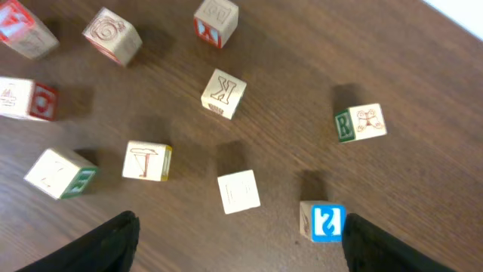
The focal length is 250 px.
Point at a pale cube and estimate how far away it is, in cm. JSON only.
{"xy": [148, 155], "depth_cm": 19.9}
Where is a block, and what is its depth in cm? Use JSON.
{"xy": [111, 34], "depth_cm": 21.0}
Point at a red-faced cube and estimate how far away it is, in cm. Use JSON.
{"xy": [27, 97], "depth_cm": 19.7}
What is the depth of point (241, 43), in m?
0.26
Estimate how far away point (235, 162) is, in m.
0.24
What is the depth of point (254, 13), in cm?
26.5
